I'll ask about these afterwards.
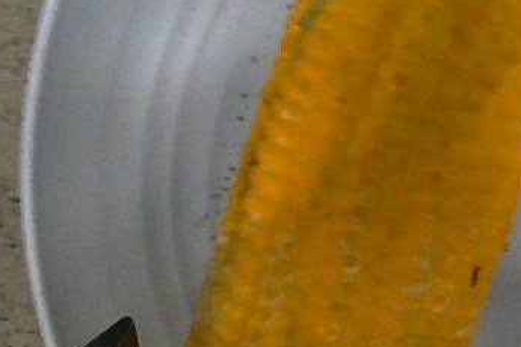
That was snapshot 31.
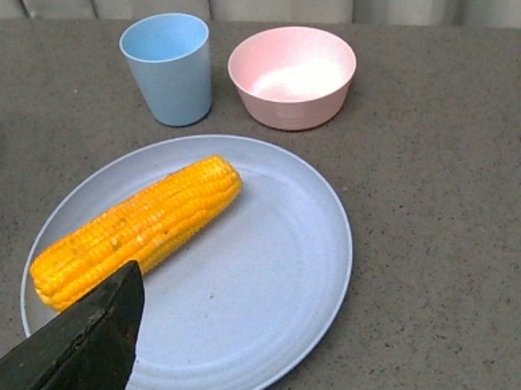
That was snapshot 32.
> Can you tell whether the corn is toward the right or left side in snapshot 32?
left
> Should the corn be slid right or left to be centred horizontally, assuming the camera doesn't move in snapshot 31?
left
